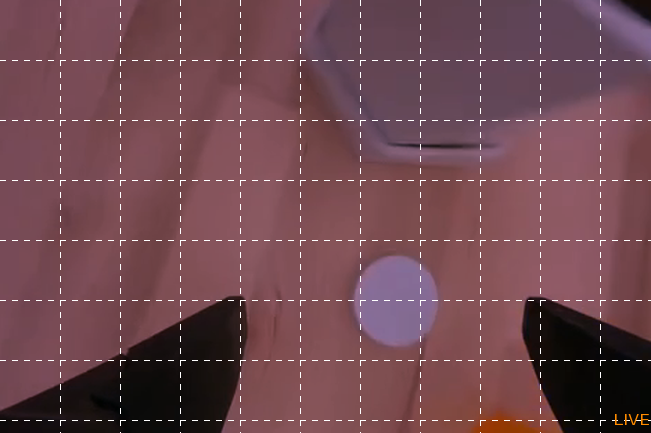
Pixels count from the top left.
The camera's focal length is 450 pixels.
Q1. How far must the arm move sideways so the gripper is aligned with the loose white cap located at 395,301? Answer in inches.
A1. Right by 0.5 inches

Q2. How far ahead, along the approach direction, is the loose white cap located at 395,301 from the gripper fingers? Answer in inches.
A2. Approx. 4.2 inches

